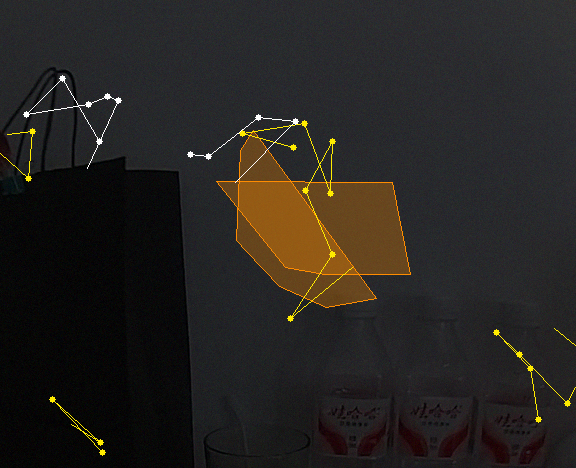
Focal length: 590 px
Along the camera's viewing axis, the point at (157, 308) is four hundred forty millimetres out.
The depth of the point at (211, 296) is five hundred millimetres.
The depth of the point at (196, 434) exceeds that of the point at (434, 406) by eighty-nine millimetres.
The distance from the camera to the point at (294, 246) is four hundred eighty-seven millimetres.
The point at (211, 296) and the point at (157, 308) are sixty-nine millimetres apart.
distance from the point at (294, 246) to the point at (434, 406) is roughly one hundred seventy-one millimetres
